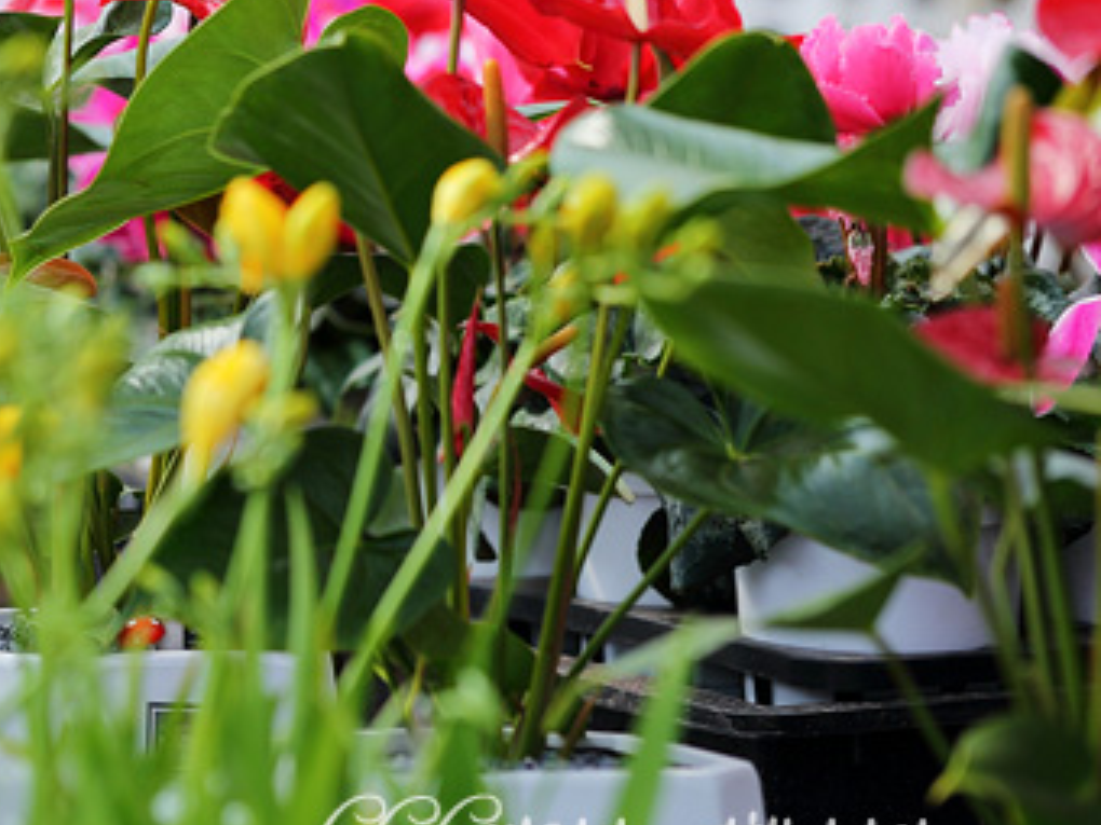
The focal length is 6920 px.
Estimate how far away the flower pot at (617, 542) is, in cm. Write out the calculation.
Edges: (624, 478), (623, 601)
Actual size ~ 5.2 cm
Size in pixels = sqrt((624 - 623)**2 + (601 - 478)**2) = 123 px
Distance from the camera = focal length * actual size / size in pixels = 6920 * 5.2 / 123 = 292.6 cm
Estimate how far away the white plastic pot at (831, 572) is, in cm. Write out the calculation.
Edges: (736, 588), (985, 620)
Actual size ~ 9.9 cm
Size in pixels = sqrt((985 - 736)**2 + (620 - 588)**2) = 251 px
Distance from the camera = focal length * actual size / size in pixels = 6920 * 9.9 / 251 = 272.9 cm
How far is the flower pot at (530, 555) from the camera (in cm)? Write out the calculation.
Edges: (481, 495), (481, 587)
Actual size ~ 3.9 cm
Size in pixels = 587 - 495 = 92 px
Distance from the camera = focal length * actual size / size in pixels = 6920 * 3.9 / 92 = 293.3 cm
